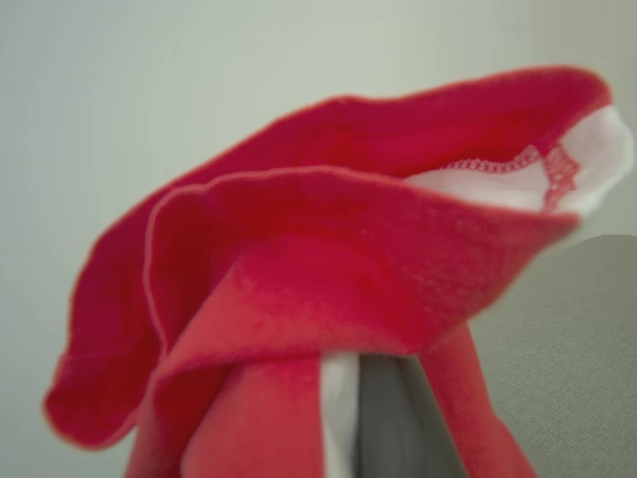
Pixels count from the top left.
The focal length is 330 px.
The surface at (x=454, y=38) is more remote from the camera than the surface at (x=157, y=131) by 8.5 cm.
In this image, the depth of the surface at (x=40, y=153) is roughly 38.3 cm.
Measured from the camera, the surface at (x=87, y=138) is 39.5 cm away.
The distance between the camera and the surface at (x=106, y=170) comes out to 41.3 cm.
